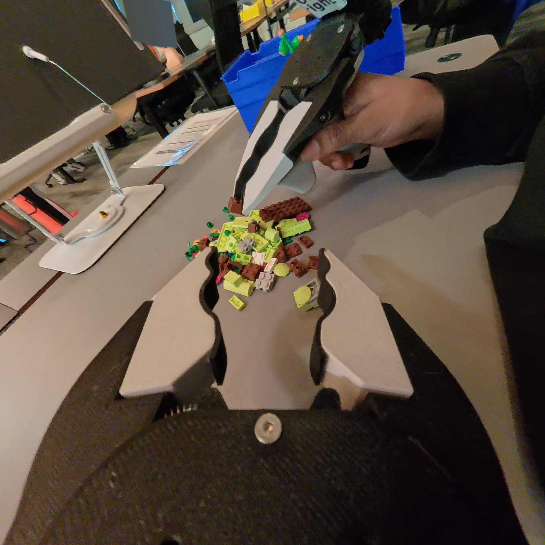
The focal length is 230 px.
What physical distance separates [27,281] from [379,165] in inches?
22.93

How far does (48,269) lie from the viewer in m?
0.391

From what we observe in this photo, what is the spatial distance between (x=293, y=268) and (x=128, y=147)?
488.5 centimetres

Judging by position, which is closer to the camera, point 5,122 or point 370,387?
point 370,387

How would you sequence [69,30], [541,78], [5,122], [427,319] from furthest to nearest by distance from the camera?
1. [69,30]
2. [5,122]
3. [541,78]
4. [427,319]

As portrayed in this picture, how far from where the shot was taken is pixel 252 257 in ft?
0.789

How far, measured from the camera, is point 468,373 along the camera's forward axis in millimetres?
135

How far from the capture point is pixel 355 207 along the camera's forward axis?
25.0 centimetres

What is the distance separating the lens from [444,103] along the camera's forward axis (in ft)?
0.655

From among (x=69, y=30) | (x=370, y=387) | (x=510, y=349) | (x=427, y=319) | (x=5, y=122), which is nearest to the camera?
(x=370, y=387)

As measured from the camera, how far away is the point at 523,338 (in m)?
0.125

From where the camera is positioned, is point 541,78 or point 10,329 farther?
point 10,329

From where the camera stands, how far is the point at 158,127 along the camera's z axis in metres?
2.169

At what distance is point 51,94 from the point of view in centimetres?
29.3

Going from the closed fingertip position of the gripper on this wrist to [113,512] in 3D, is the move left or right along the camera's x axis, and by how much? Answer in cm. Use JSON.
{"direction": "left", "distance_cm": 2.7}

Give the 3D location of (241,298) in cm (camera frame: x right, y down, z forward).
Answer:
(-3.1, 2.5, 22.3)

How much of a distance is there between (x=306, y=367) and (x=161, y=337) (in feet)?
0.387

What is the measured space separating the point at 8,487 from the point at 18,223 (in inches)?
158.41

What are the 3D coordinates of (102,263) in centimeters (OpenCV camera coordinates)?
(-25.9, -1.4, 34.8)

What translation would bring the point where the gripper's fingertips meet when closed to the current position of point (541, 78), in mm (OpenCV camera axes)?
(213, -139, 28)

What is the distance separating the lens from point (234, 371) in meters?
0.180

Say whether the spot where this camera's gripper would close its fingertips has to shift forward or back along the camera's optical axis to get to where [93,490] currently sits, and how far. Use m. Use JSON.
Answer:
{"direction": "back", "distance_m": 0.111}

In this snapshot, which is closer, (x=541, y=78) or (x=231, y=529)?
(x=231, y=529)

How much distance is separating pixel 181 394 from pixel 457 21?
2.343 m

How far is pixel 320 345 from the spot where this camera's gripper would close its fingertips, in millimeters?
88

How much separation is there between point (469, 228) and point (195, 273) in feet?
0.727

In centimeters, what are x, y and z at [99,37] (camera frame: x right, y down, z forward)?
(-24.6, -33.4, 32.5)
